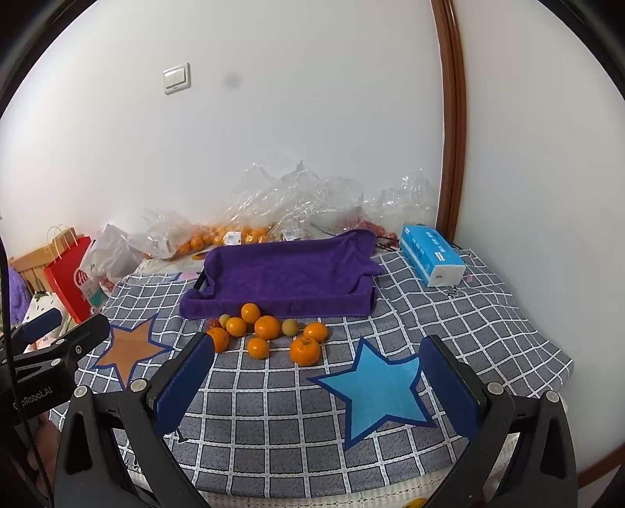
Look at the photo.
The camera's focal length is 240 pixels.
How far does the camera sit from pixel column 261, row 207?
61.4 cm
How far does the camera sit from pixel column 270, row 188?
60.4 cm
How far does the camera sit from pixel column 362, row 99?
52.9 cm
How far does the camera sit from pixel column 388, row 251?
55.5 cm
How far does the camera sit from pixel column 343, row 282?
46.8 cm
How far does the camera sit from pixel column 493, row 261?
51.0 cm
